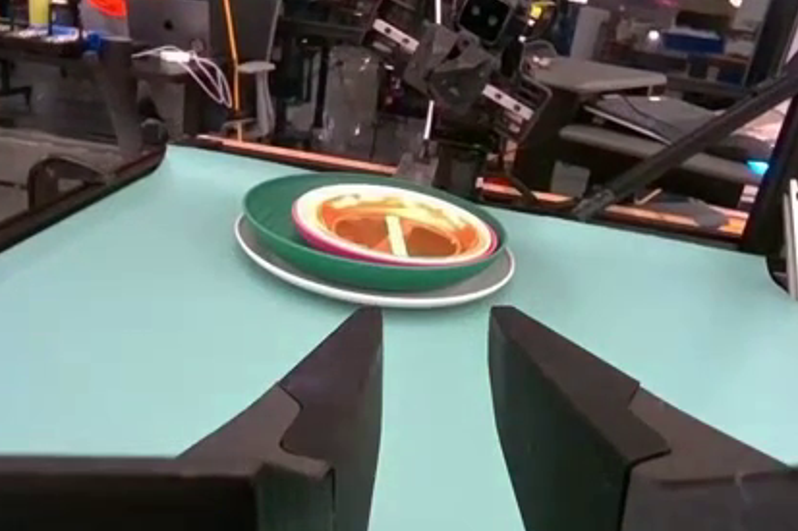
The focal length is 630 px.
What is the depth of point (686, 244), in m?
0.745
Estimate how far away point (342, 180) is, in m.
0.696
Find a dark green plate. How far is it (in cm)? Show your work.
Pixel: (273, 197)
Edges: (246, 216), (505, 249)
Apparent size = √((505 - 246)² + (249 - 216)²) = 261 px
True size ≈ 23.8 cm
Depth = focal length · true size / apparent size = 630 · 23.8 / 261 = 57.4 cm
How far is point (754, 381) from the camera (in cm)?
47.5
